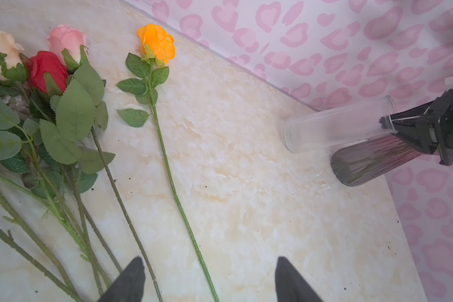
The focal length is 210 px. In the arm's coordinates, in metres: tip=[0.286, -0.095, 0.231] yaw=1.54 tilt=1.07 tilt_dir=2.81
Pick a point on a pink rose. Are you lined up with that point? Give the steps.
Pink rose: at (66, 37)
Where the gripper would land, going straight down: (119, 276)
Gap right in the picture ~ -0.136 m
Gap up in the picture ~ 0.277 m
Picture right, in the arm's axes = (cos(yaw), sin(yaw)) = (cos(1.54), sin(1.54)) = (0.031, 1.000)
Picture up, in the arm's axes = (-sin(yaw), cos(yaw)) = (-1.000, 0.031)
Move = gap right * picture right + gap up * picture up = -0.136 * (0.031, 1.000) + 0.277 * (-1.000, 0.031) = (-0.281, -0.127) m
Target = tip + move = (0.286, -0.095) + (-0.281, -0.127) = (0.005, -0.222) m
Length of the move = sqrt((-0.281)**2 + (-0.127)**2) = 0.308 m
Lined up (within 0.02 m)? 0.308 >= 0.02, so no
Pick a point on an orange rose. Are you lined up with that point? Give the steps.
Orange rose: at (156, 40)
Where the gripper would land, going straight down: (119, 276)
Gap right in the picture ~ -0.014 m, ignoring height (the point only appears right of the landing spot because of the viewpoint)
Gap up in the picture ~ 0.356 m
Picture right, in the arm's axes = (cos(yaw), sin(yaw)) = (cos(1.54), sin(1.54)) = (0.031, 1.000)
Picture up, in the arm's axes = (-sin(yaw), cos(yaw)) = (-1.000, 0.031)
Move = gap right * picture right + gap up * picture up = -0.014 * (0.031, 1.000) + 0.356 * (-1.000, 0.031) = (-0.356, -0.003) m
Target = tip + move = (0.286, -0.095) + (-0.356, -0.003) = (-0.070, -0.098) m
Length of the move = sqrt((-0.356)**2 + (-0.003)**2) = 0.356 m
Lined up (within 0.02 m)? 0.356 >= 0.02, so no
